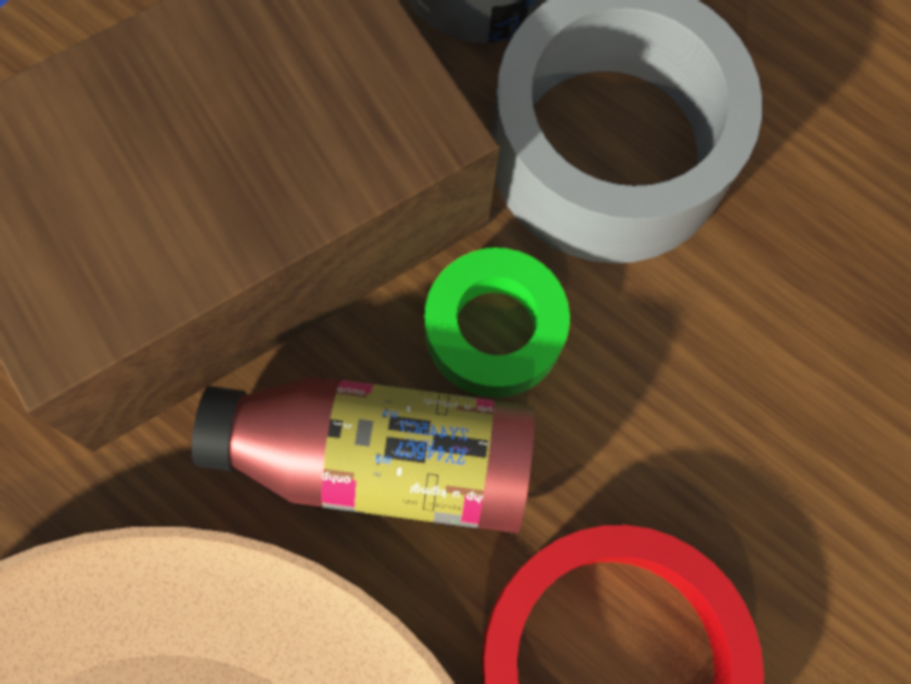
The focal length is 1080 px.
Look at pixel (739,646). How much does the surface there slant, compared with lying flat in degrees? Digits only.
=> 0
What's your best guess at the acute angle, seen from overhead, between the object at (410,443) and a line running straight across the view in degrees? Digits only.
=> 7
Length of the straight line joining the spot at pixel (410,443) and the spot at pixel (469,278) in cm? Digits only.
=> 7.9
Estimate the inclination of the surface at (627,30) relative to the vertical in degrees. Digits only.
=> 0
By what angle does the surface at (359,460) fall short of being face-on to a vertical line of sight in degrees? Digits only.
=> 22
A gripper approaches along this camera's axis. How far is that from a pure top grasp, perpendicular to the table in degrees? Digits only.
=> 16
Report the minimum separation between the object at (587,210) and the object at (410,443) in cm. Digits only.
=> 7.2
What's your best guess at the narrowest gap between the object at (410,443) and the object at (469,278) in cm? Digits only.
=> 0.8
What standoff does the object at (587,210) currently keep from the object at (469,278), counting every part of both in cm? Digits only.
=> 1.6
